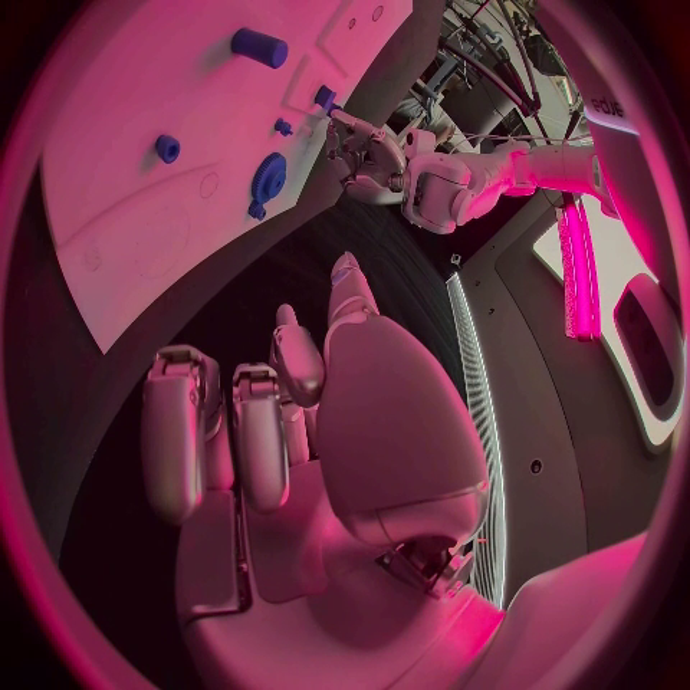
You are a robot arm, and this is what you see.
From the lens, the surface at [465, 260] is about 2299 millimetres away.
Between the surface at [485, 396] and the surface at [466, 296], the one that comes first in depth is the surface at [485, 396].
The direct distance between the surface at [466, 296] and the surface at [194, 279] works out to 2636 millimetres.
The estimated depth of the surface at [183, 318] from the camera is 243 millimetres.
The distance of the surface at [288, 226] from the surface at [485, 396] is about 1756 millimetres.
Looking at the surface at [288, 226] and the surface at [190, 296], what sits nearer the lens is the surface at [190, 296].
From the lens, the surface at [194, 279] is about 226 millimetres away.
